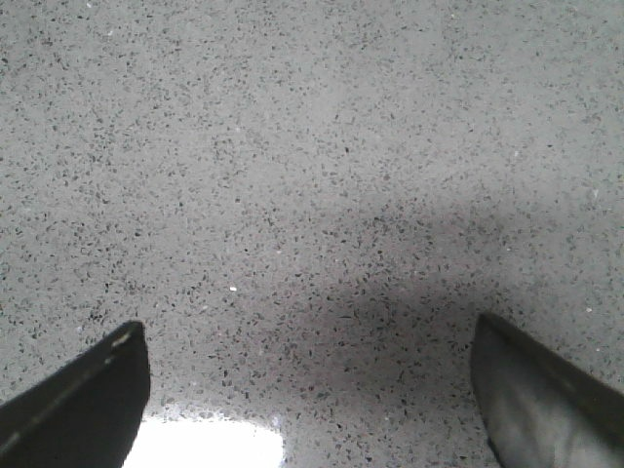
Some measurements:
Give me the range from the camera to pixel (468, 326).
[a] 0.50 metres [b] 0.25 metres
b
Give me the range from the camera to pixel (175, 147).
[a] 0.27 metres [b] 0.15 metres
a
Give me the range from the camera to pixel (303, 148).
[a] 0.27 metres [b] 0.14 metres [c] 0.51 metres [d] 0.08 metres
a
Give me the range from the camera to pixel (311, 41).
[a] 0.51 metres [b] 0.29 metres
b
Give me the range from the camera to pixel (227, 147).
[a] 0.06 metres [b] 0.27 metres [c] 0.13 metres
b
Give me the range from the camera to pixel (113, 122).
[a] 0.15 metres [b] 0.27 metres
b
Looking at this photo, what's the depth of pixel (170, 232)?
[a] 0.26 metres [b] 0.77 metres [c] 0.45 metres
a
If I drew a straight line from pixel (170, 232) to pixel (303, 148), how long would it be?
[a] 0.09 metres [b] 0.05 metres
a
